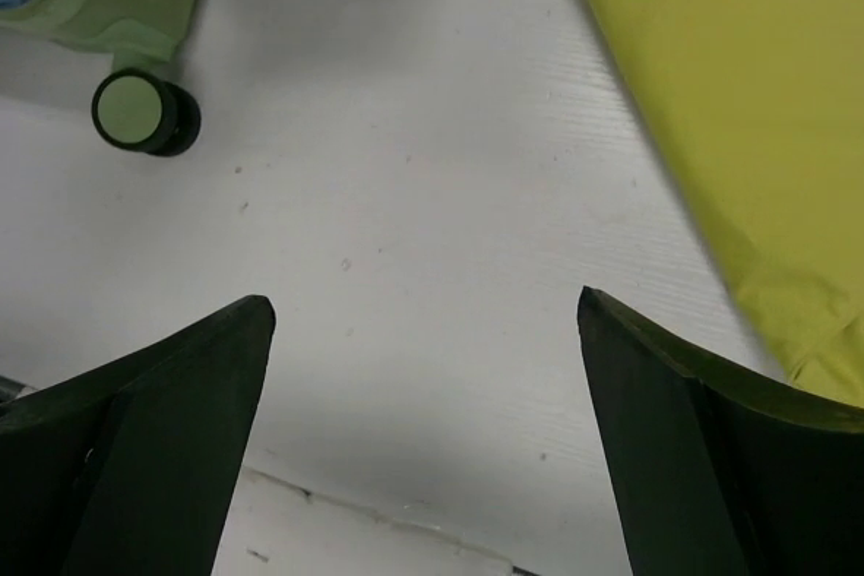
Distance from the claw tips to the yellow-green garment located at (763, 65) is estimated at 11 in.
